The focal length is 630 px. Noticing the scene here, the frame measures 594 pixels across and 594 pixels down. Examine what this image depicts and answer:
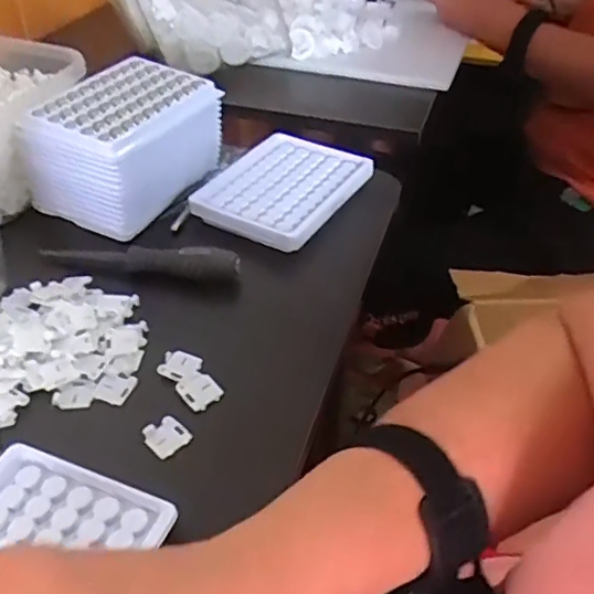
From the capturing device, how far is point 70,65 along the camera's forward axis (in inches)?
20.13

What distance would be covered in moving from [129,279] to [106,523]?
0.198 m

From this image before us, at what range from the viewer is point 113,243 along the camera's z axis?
18.67 inches

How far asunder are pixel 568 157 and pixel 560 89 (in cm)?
8.6

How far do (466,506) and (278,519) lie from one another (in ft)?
0.255

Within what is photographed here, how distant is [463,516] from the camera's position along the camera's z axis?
0.244 metres

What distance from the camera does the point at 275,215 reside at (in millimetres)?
470

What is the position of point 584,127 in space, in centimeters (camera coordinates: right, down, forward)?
(34.6, -20.4, 75.4)

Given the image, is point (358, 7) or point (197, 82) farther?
point (358, 7)

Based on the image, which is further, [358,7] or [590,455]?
[358,7]

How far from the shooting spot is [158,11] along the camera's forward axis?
61.9 cm

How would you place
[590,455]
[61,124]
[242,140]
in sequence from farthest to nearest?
[242,140], [61,124], [590,455]

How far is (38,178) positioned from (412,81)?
41.6cm

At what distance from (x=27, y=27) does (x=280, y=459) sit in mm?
609

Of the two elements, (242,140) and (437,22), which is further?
(437,22)

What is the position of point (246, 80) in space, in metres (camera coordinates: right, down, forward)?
(-0.053, -0.230, 0.663)

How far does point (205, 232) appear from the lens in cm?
49.1

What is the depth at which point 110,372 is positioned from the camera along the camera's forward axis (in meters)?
0.371

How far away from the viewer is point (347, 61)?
0.704 m

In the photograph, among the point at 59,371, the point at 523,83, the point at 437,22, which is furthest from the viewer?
the point at 437,22

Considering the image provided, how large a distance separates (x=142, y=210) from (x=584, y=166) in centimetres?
56.2

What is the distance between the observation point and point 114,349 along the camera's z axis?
38.3cm

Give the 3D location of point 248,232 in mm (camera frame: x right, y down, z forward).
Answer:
(-36, -48, 467)
